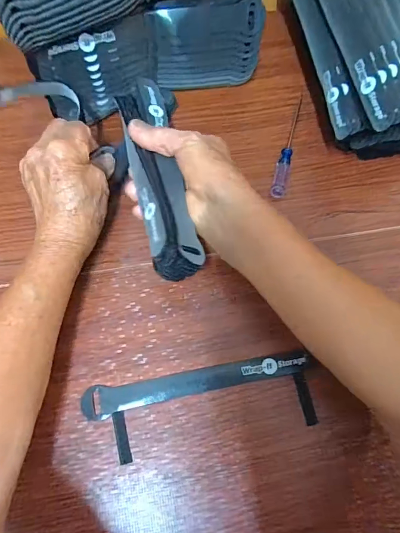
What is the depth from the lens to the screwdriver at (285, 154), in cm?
37.0
